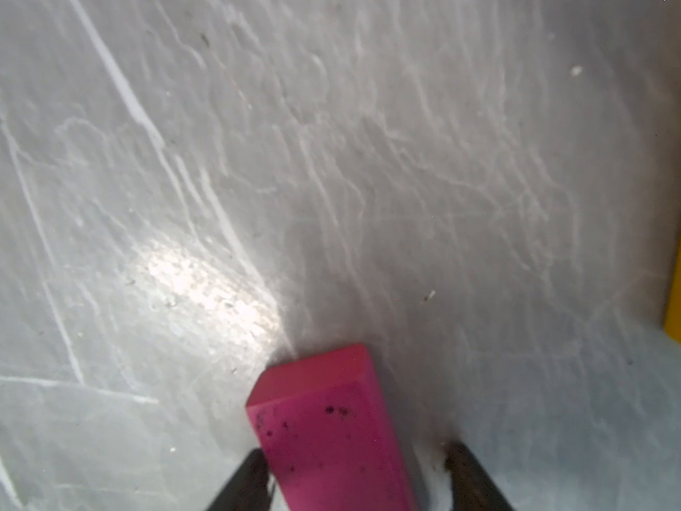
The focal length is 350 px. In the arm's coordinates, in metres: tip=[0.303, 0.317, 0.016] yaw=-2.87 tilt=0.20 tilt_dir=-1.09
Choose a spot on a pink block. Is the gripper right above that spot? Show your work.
Pink block: pixel (347, 502)
Going straight down, the gripper lands at: (362, 466)
Gap right in the picture ~ -0.004 m
Gap up in the picture ~ 0.002 m
Picture right, in the arm's axes = (cos(yaw), sin(yaw)) = (cos(-2.87), sin(-2.87)) = (-0.963, -0.268)
Picture up, in the arm's axes = (-sin(yaw), cos(yaw)) = (0.268, -0.963)
Move = gap right * picture right + gap up * picture up = -0.004 * (-0.963, -0.268) + 0.002 * (0.268, -0.963) = (0.004, -0.001) m
Goal = tip + move = (0.303, 0.317) + (0.004, -0.001) = (0.307, 0.316) m
Length of the move = sqrt(0.004**2 + (-0.001)**2) = 0.004 m
Lined up (within 0.02 m)? 0.004 < 0.02, so yes
